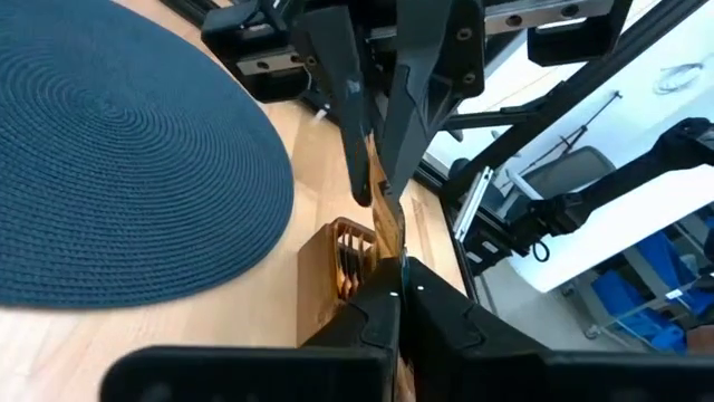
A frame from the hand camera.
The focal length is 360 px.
<question>Which has the larger distance to the camera, the surface at (7, 221) or the surface at (620, 262)?</question>
<answer>The surface at (620, 262)</answer>
<question>Quick sanity check: the surface at (214, 242) more than 0.6 meters out from the camera? Return a boolean.</question>
<answer>False</answer>
<question>How much more distant than the surface at (407, 47) is the surface at (474, 94)?</question>
<answer>0.03 meters</answer>
<question>Does the gap between the lens and the surface at (134, 147) exceed 0.2 meters? Return a boolean.</question>
<answer>True</answer>
<question>What is the depth value of the surface at (164, 98)?</question>
<answer>0.37 meters</answer>
